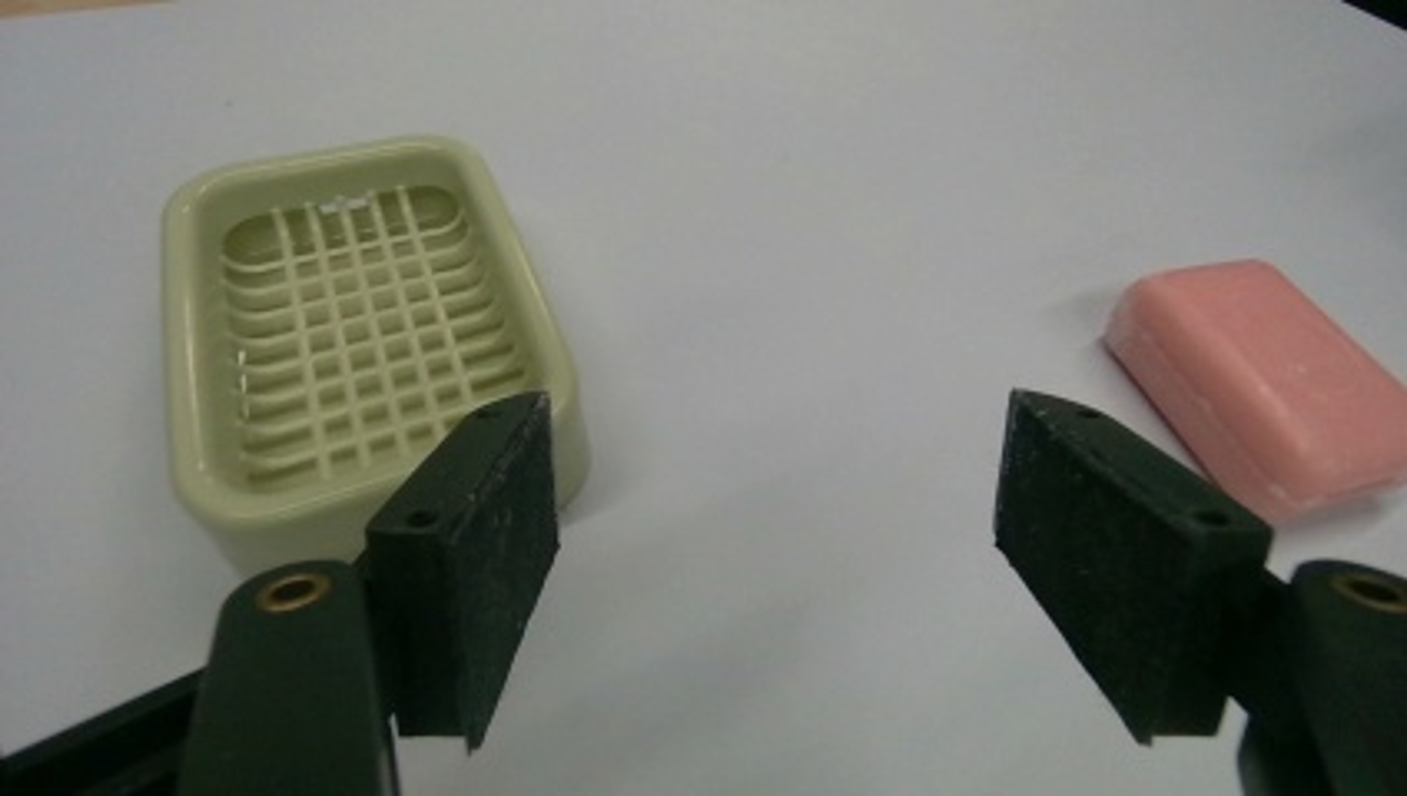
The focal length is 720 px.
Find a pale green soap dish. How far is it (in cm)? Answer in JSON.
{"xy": [356, 323], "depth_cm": 19.2}
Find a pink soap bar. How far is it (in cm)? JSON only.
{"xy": [1269, 383], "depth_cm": 19.1}
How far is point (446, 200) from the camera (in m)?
0.223
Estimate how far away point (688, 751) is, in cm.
15.0
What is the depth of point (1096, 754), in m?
0.157
